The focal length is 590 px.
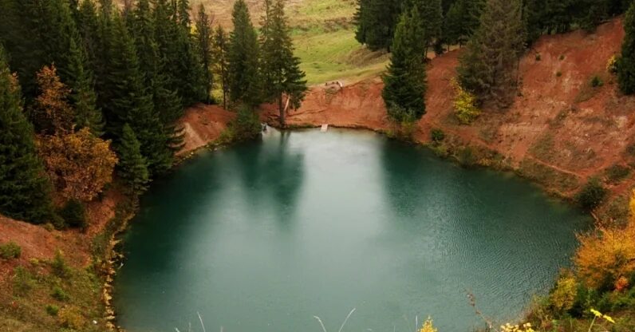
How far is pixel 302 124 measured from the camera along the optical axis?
215 feet

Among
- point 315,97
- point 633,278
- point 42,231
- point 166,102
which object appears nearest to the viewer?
point 633,278

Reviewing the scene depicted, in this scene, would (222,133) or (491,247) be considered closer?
(491,247)

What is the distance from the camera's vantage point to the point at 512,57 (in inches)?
2241

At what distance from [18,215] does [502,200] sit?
34.6 m

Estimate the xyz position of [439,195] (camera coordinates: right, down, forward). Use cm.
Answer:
(1014, 241, 4832)

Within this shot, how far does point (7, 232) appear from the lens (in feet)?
115

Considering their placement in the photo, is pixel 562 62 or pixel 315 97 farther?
pixel 315 97

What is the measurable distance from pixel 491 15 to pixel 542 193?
18.2 meters

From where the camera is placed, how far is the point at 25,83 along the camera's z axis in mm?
45330

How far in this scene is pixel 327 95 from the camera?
223ft

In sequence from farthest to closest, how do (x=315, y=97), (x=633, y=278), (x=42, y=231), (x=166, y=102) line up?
(x=315, y=97) > (x=166, y=102) > (x=42, y=231) > (x=633, y=278)

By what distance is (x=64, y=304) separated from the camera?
3260 centimetres

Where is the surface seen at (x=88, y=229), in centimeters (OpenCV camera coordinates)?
(-1574, 439, 4156)

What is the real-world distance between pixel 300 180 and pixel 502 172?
1807 cm

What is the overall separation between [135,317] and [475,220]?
80.3ft

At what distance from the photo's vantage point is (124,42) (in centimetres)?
4800

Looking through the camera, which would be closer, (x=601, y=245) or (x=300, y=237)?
(x=601, y=245)

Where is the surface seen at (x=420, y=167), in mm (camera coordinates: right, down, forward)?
(9577, 189, 54222)

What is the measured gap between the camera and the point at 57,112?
4412 cm

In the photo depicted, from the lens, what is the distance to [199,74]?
203ft

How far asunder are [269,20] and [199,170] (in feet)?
60.9

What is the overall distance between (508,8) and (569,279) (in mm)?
32077
